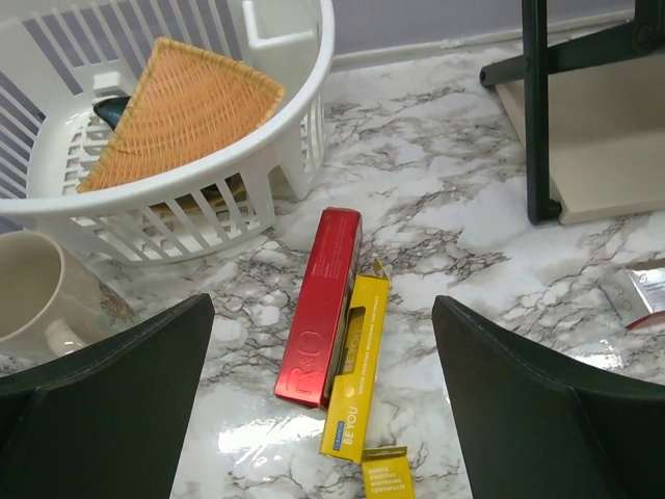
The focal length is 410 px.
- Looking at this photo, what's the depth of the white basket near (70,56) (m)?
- about 0.507 m
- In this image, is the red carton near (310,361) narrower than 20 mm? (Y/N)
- N
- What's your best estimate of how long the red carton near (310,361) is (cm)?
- about 18.5 cm
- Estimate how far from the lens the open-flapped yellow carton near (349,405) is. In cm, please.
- about 33.4 cm
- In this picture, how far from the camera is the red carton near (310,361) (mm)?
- about 344 mm
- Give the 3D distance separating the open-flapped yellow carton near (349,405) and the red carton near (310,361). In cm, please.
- about 4.9 cm
